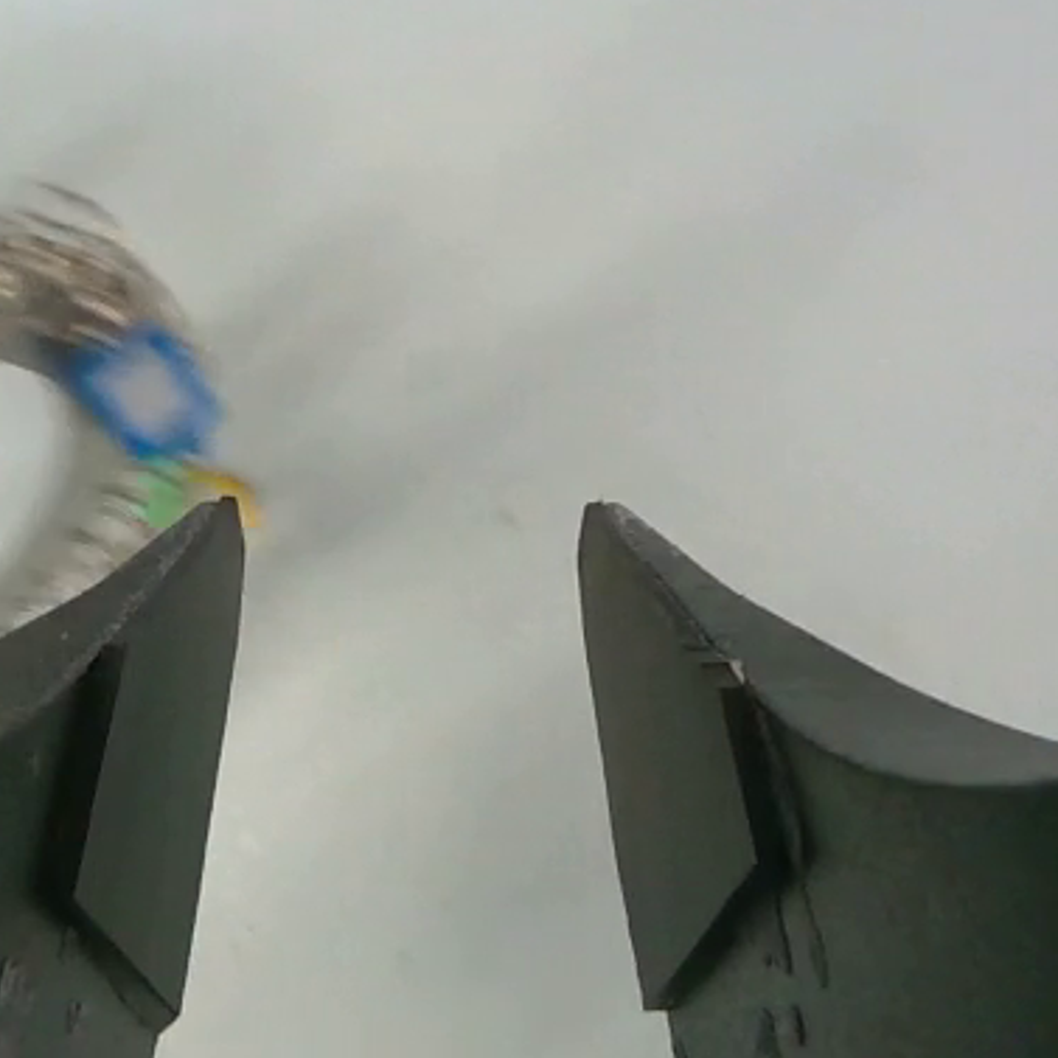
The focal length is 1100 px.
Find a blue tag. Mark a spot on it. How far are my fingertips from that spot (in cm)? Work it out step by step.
Where the fingertips would meet: at (410, 525), depth ≈ 14.9 cm
Blue tag: at (141, 385), depth ≈ 24.0 cm
Forward = object depth − fingertip depth = 24.0 − 14.9 = 9.1 cm
Right of the fingertips ≈ -5.9 cm
Down from the fingertips ≈ -2.0 cm
Straight-line distance = √(forward² + right² + down²) = √(9.1² + (-5.9)² + (-2.0)²) = 11.0 cm
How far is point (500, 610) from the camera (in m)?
0.377
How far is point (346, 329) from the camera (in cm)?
42.4
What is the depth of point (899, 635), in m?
0.365
